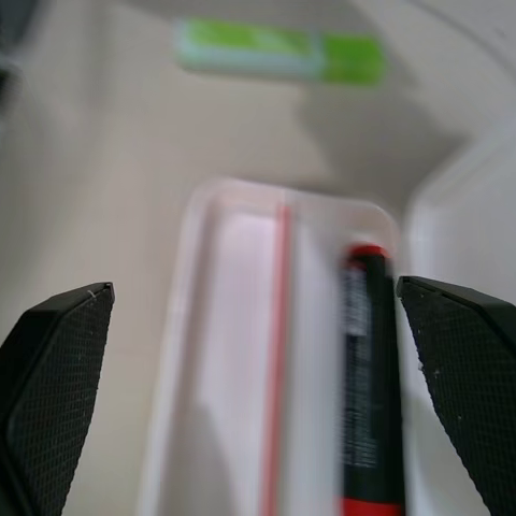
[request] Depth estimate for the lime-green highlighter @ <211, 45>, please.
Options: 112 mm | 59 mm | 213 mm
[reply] 213 mm
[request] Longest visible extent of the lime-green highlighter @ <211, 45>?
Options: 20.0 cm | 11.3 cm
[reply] 11.3 cm
